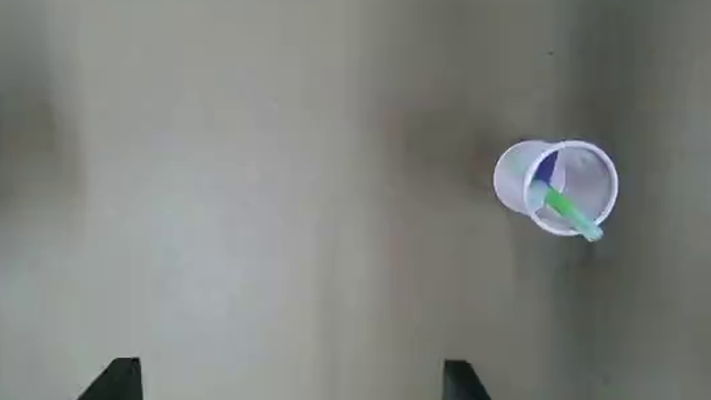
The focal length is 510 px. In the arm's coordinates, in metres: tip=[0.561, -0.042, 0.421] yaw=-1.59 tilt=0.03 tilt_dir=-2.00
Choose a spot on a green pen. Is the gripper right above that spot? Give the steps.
Green pen: pixel (567, 206)
Going straight down, the gripper lands at: (310, 194)
Offset right in the image ≈ 0.244 m
Offset up in the image ≈ 0.000 m
Image right, in the arm's axes = (cos(yaw), sin(yaw)) = (cos(-1.59), sin(-1.59)) = (-0.019, -1.000)
Image up, in the arm's axes = (-sin(yaw), cos(yaw)) = (1.000, -0.019)
Move = offset right × image right + offset up × image up = 0.244 × (-0.019, -1.000) + 0.000 × (1.000, -0.019) = (-0.005, -0.244) m
New position = tip + move = (0.561, -0.042) + (-0.005, -0.244) = (0.556, -0.286) m
Length of the move = √((-0.005)² + (-0.244)²) = 0.244 m
Lined up (within 0.02 m)? 0.244 ≥ 0.02, so no
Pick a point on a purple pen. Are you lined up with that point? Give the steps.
Purple pen: pixel (545, 169)
Going straight down, the gripper lands at: (310, 194)
Offset right in the image ≈ 0.242 m
Offset up in the image ≈ 0.031 m
Image right, in the arm's axes = (cos(yaw), sin(yaw)) = (cos(-1.59), sin(-1.59)) = (-0.019, -1.000)
Image up, in the arm's axes = (-sin(yaw), cos(yaw)) = (1.000, -0.019)
Move = offset right × image right + offset up × image up = 0.242 × (-0.019, -1.000) + 0.031 × (1.000, -0.019) = (0.026, -0.243) m
New position = tip + move = (0.561, -0.042) + (0.026, -0.243) = (0.587, -0.285) m
Length of the move = √(0.026² + (-0.243)²) = 0.244 m
Lined up (within 0.02 m)? 0.244 ≥ 0.02, so no
